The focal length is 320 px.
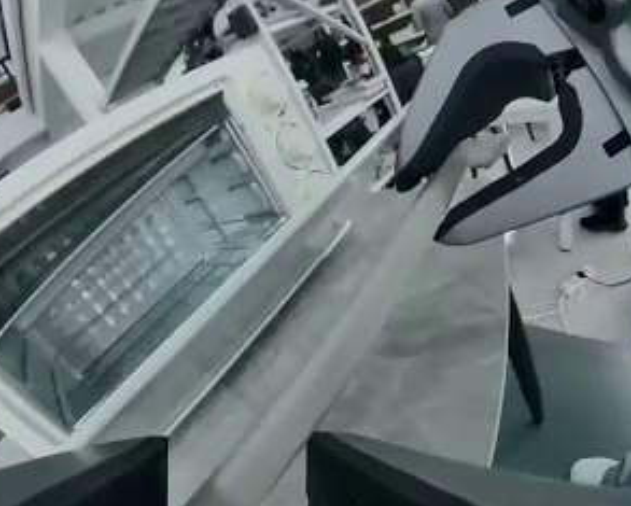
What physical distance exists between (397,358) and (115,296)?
1.297ft

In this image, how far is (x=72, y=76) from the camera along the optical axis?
80.71 inches

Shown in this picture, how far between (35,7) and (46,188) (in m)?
2.738

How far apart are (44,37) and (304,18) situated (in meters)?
2.359

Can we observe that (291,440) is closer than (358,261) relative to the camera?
Yes

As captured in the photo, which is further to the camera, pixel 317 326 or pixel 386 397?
pixel 317 326

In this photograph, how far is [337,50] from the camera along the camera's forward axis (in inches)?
61.06

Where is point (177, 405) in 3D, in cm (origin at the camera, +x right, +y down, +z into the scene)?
(-12.7, 14.7, 27.0)

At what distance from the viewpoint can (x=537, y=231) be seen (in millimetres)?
1786

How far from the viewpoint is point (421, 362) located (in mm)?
251

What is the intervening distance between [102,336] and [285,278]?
0.966 ft

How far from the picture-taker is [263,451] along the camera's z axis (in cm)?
8.7

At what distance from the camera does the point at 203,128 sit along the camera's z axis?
30.9 centimetres

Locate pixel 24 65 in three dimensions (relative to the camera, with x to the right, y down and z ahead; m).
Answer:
(-2.916, -2.082, 2.299)

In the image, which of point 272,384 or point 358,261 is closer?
point 272,384

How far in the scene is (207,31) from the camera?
1.207m

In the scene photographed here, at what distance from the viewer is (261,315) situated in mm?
342
